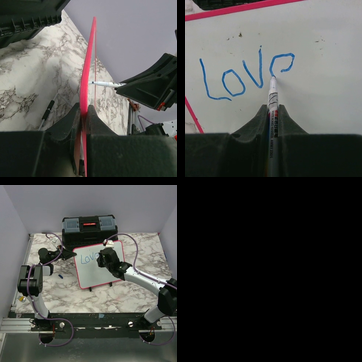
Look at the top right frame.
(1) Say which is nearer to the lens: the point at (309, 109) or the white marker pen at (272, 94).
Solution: The white marker pen at (272, 94) is nearer the lens.
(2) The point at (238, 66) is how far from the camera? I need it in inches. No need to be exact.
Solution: 7 in or so.
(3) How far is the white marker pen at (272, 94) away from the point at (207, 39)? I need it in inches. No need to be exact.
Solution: Estimated: 4 in.
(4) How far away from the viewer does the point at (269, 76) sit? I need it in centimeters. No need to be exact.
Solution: 18 cm from the camera.
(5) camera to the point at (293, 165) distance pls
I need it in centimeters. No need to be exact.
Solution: Around 3 cm.
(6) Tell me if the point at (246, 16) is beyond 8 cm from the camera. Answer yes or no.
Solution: Yes.
